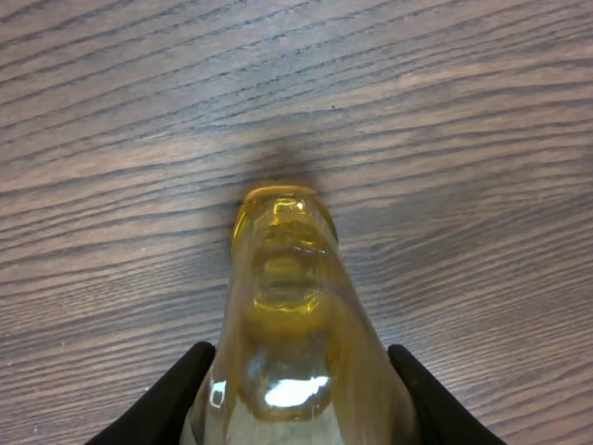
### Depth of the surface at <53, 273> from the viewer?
It's about 7.3 in away.

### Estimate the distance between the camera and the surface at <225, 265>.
About 7.5 in from the camera.

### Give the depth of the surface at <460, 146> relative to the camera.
Looks like 7.3 in.

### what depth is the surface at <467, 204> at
7.6 in from the camera.

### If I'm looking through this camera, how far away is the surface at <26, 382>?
Its depth is about 7.7 in.

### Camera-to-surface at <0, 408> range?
Its depth is about 7.8 in.

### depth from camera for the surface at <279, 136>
The depth is 7.1 in.

